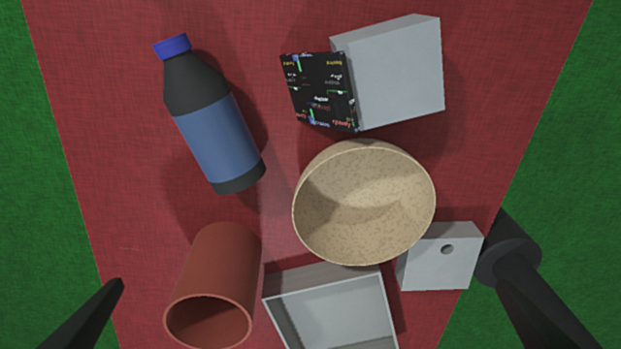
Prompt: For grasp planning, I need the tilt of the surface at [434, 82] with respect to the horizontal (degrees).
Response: 0°

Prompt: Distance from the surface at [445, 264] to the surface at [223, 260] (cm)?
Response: 27cm

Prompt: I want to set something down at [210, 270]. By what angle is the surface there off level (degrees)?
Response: 90°

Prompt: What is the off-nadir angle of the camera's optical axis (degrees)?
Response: 29°

